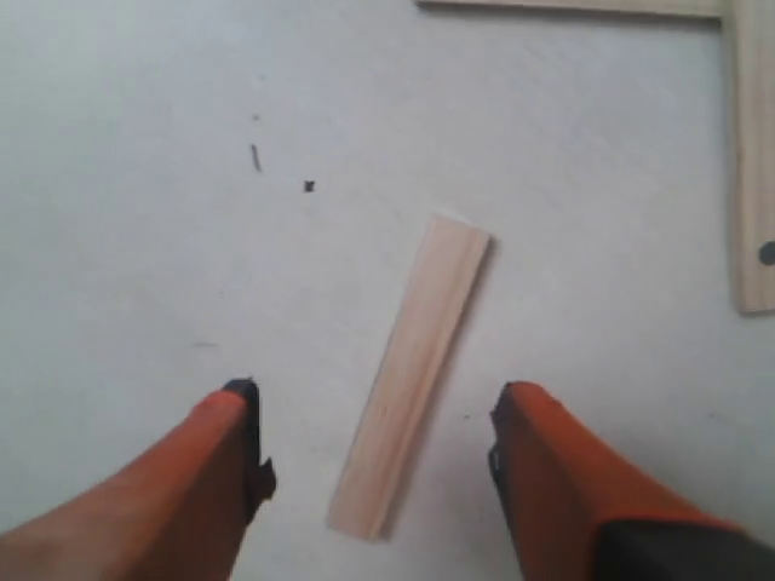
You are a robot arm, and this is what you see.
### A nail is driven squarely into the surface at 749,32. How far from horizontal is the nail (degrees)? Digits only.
85

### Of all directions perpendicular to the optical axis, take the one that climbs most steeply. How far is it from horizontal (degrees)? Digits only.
13

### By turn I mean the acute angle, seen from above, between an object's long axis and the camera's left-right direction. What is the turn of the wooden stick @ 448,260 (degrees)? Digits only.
72

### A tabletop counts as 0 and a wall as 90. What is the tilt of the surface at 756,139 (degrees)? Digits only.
19

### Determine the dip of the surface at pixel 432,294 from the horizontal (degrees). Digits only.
19

